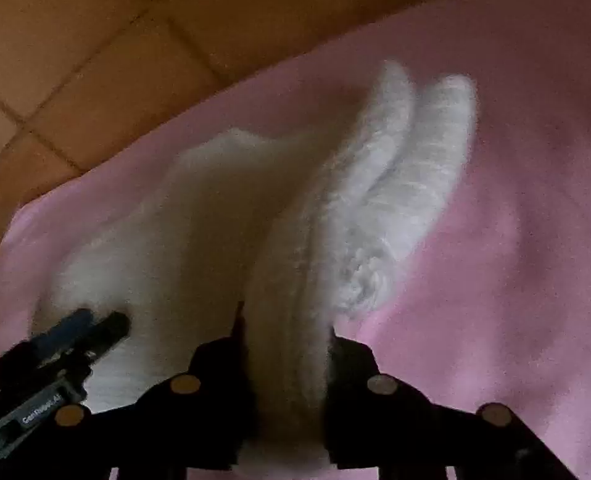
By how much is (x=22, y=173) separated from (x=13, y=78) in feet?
0.726

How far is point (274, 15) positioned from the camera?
409 mm

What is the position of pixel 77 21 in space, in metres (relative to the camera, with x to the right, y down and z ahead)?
(-0.287, -0.286, 0.380)

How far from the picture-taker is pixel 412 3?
15.12 inches

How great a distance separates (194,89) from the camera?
1.606 ft

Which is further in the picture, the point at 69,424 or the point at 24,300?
the point at 24,300

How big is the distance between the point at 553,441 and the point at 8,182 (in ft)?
2.842

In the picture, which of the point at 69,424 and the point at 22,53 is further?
the point at 22,53

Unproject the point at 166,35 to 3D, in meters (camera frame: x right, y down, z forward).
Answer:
(-0.166, -0.264, 0.421)

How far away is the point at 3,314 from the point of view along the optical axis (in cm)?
44.9

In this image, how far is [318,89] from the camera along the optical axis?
355 millimetres

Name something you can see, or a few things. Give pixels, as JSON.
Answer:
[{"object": "sweater", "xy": [297, 277]}, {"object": "pink sheet", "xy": [587, 209]}]

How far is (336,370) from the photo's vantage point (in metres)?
0.089

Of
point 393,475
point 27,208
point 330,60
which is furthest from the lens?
point 27,208

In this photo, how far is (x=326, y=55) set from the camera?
385 millimetres

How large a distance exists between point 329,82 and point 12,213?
75.3 centimetres

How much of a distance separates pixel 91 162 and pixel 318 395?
0.635m

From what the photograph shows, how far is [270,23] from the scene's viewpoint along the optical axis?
41.8 cm
